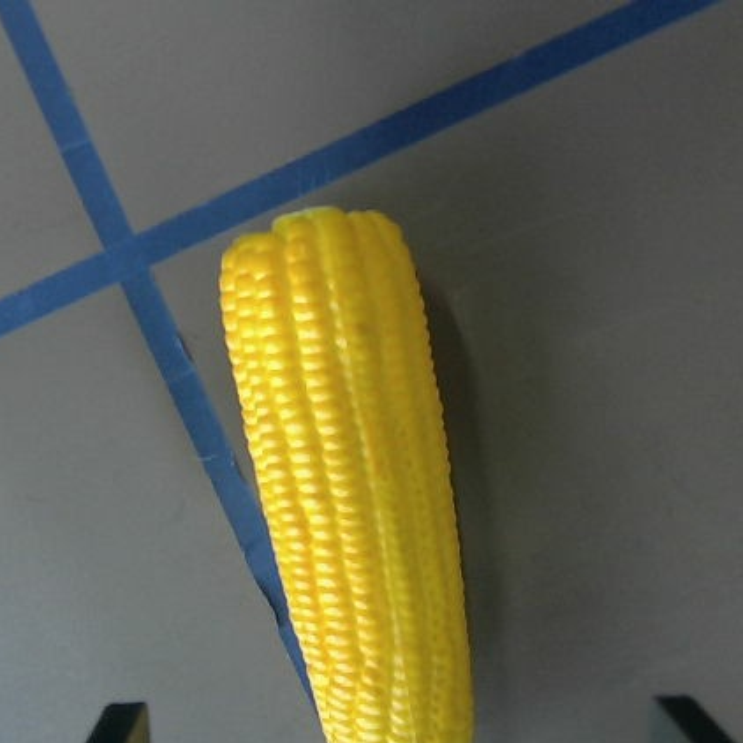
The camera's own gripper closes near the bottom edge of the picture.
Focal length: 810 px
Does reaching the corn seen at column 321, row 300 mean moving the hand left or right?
Left
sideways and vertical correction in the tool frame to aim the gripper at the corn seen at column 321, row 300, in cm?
Left by 1.4 centimetres; up by 8.3 centimetres
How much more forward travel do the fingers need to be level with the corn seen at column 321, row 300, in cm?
Approximately 3.8 centimetres
